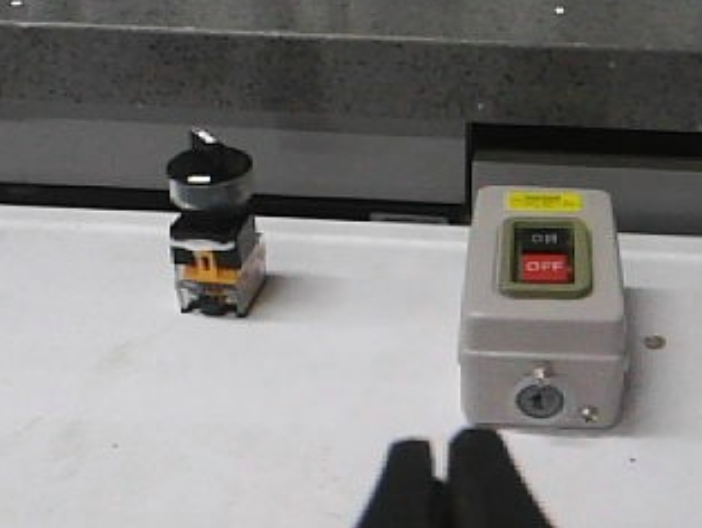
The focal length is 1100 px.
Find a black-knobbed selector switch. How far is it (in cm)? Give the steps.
Location: (213, 258)
Edge pixels: (207, 131), (223, 314)
Span in the image = sqrt((223 - 207)^2 + (314 - 131)^2) = 184 px
Physical span ≈ 7.8 cm
Depth = focal length * physical span / span in the image = 1100 * 7.8 / 184 = 46.6 cm
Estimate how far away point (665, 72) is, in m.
0.482
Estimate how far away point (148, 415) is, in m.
0.409
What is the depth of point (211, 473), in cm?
38.1
